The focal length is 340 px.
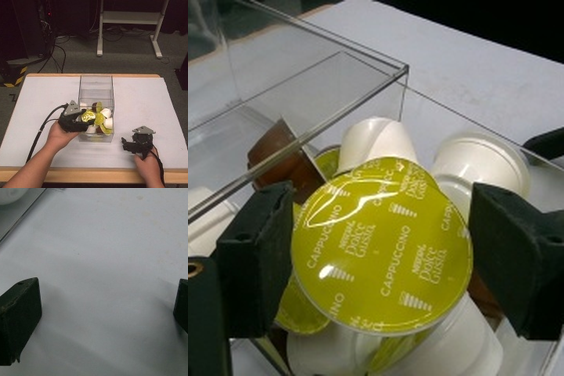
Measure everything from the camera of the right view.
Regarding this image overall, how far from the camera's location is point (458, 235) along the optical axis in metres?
0.097

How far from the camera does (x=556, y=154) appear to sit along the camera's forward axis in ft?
1.068

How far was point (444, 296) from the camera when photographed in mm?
92

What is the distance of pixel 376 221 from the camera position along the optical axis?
9.6 centimetres

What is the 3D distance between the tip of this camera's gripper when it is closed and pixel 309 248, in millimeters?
29

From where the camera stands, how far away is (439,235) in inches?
3.80

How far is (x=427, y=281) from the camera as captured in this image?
0.092m

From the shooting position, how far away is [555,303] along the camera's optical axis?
0.245 ft

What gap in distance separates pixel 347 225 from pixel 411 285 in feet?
0.079

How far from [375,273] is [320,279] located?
1.5 cm

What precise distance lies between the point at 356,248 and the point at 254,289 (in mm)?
31

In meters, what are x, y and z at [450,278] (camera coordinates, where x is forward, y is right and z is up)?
(0.093, 0.020, -0.024)

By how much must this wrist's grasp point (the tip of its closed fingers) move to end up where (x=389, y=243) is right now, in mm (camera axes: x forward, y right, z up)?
(-19, 3, -8)

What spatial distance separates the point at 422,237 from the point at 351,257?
0.067ft

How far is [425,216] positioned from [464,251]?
1.4 centimetres

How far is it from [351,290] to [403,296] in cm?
1.4

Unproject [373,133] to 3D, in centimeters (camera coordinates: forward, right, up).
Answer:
(20.4, -0.2, 3.2)

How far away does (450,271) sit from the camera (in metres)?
0.094

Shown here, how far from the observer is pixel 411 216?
9.7 centimetres

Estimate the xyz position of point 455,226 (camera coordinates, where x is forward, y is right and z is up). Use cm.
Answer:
(9.8, 2.2, -1.1)
